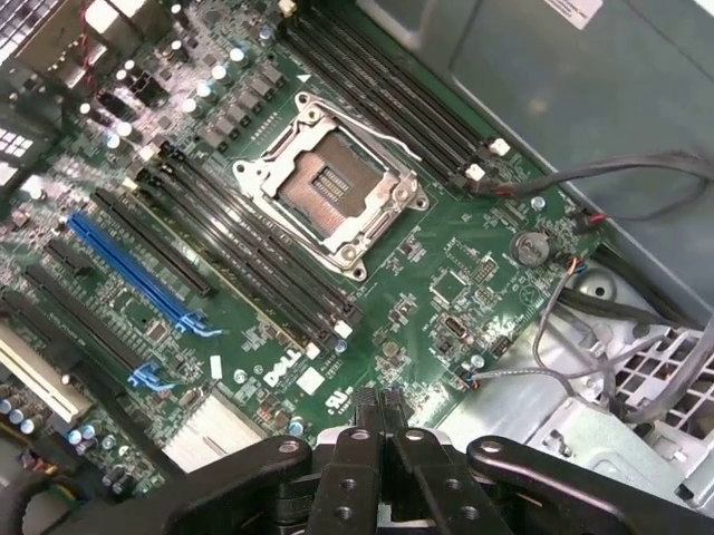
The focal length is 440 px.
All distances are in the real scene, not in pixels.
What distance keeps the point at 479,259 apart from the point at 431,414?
0.096m

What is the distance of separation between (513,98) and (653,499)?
0.659 ft

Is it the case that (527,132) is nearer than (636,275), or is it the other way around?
(527,132)

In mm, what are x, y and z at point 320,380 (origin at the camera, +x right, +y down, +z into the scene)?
(-21, 64, 261)

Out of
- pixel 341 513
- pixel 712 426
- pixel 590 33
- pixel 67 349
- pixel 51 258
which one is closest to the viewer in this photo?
pixel 341 513

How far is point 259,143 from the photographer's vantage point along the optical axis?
262 millimetres

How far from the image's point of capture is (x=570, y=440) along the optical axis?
0.181m

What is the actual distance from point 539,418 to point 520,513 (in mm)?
191

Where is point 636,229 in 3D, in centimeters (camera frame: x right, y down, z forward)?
(15.8, -2.5, 24.5)

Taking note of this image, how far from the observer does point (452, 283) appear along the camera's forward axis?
0.859 feet

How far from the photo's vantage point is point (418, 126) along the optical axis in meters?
0.259

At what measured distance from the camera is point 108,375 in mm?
261

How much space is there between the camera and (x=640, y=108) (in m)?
0.173

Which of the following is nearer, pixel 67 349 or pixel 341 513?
pixel 341 513

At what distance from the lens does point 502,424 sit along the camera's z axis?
27.0 cm

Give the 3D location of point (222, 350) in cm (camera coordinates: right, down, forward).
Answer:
(-7.9, 4.6, 26.2)

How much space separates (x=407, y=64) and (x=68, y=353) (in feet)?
0.839

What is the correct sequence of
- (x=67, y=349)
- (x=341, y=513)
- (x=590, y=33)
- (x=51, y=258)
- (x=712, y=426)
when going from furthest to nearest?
(x=51, y=258) → (x=67, y=349) → (x=712, y=426) → (x=590, y=33) → (x=341, y=513)

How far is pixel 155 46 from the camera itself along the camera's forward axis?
0.264 m

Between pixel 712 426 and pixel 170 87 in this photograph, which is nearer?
pixel 712 426

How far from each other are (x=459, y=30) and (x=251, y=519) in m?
0.225

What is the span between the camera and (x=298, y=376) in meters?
0.261

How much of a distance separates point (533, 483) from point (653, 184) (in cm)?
17.6
